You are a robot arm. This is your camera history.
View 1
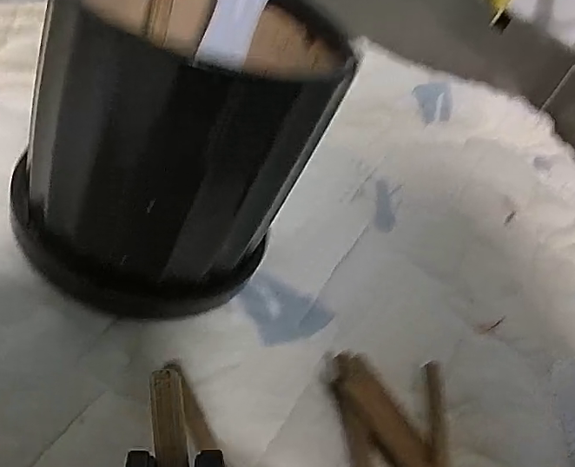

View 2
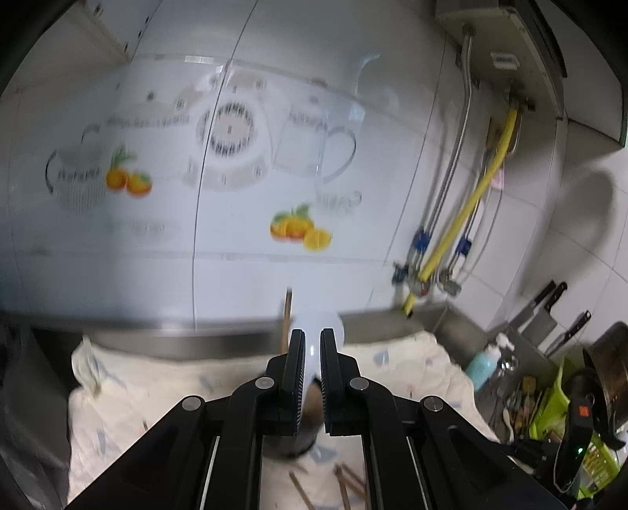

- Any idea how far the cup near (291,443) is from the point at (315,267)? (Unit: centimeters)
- Approx. 26.5 centimetres
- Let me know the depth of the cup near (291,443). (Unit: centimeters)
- Approx. 26.1 centimetres
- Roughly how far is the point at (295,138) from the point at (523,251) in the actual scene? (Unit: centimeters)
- Approx. 57.1 centimetres
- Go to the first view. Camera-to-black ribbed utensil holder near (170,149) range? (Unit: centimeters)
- Approx. 14.8 centimetres
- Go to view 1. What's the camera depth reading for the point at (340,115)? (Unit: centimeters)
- Approx. 36.2 centimetres
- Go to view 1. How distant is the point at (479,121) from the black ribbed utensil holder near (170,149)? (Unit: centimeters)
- Approx. 37.6 centimetres
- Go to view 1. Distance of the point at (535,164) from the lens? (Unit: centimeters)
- Approx. 46.8 centimetres
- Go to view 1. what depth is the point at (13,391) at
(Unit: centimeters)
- Approx. 15.4 centimetres
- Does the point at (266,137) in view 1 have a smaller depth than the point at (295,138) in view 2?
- Yes
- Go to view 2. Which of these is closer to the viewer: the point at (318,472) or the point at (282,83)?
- The point at (282,83)
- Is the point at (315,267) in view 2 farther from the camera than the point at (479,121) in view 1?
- No
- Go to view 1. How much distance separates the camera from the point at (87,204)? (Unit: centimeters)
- Approx. 16.6 centimetres
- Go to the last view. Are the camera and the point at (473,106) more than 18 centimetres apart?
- Yes
